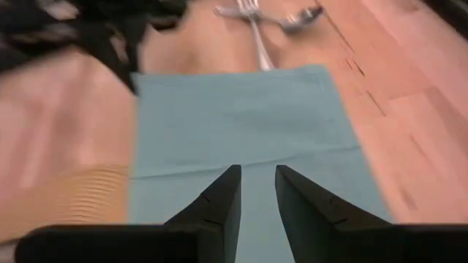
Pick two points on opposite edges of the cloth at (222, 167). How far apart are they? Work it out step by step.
Real size ≈ 24.0 cm
Edge pixels: (131, 173), (365, 160)
Apparent size = √((365 − 131)² + (173 − 160)²) = 234 px
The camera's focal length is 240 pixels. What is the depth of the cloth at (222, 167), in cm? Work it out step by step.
Depth = focal length × real size / apparent size = 240 × 24.0 / 234 = 24.6 cm
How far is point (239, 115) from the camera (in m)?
0.27
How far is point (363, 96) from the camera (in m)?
0.24
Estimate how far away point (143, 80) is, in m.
0.34
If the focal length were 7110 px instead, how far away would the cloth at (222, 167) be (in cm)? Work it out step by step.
Depth = focal length × real size / apparent size = 7110 × 24.0 / 234 = 729.2 cm
